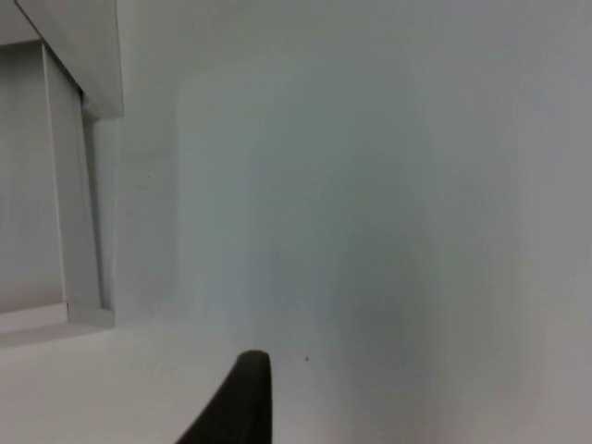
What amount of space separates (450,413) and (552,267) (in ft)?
0.399

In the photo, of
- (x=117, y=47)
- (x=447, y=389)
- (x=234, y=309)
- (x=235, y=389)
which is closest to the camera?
(x=235, y=389)

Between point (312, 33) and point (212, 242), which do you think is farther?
point (312, 33)

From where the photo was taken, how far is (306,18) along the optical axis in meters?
0.464

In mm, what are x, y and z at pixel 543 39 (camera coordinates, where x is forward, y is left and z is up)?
(445, -194, 156)

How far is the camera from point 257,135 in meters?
0.431

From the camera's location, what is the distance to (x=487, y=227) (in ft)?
1.301

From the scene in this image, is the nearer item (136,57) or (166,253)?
(166,253)

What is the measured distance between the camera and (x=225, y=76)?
1.476ft

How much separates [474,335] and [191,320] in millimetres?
189

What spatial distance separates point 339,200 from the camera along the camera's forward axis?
409 mm

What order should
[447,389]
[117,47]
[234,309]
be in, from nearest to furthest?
[447,389] < [234,309] < [117,47]

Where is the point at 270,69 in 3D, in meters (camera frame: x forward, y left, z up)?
(0.450, 0.019, 0.134)

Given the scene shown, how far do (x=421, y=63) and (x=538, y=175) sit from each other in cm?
12.5

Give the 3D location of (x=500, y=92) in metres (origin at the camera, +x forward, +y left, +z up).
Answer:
(0.432, -0.156, 0.111)

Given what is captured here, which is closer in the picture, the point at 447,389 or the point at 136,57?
the point at 447,389

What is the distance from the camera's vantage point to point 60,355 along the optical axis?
38.2 cm

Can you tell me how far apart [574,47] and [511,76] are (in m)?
0.057

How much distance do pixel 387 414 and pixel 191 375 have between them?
12.9 cm

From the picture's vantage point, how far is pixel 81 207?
15.19 inches

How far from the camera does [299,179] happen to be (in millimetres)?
416

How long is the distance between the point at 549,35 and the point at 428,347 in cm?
26.7

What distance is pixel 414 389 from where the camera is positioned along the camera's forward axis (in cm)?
36.2
